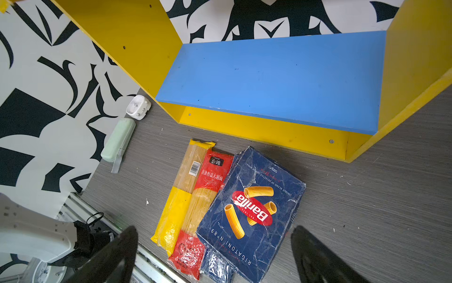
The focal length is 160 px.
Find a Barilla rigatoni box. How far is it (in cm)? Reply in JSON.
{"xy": [247, 221], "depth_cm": 30.9}
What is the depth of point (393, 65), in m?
0.240
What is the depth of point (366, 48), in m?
0.294
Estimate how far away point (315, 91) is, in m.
0.298
